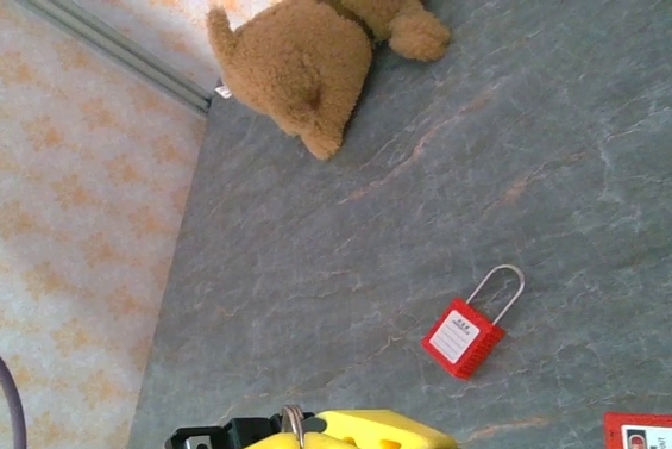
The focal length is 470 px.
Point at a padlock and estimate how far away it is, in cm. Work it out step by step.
Position in the image: (462, 338)
Opposite edges: (441, 364), (518, 269)
Span in pixels = √((518 − 441)² + (364 − 269)²) = 122 px
Physical span ≈ 8.8 cm
Distance = focal length × physical span / span in pixels = 470 × 8.8 / 122 = 33.9 cm
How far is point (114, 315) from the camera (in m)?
0.750
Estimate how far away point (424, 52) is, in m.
0.443
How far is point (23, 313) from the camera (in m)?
0.660
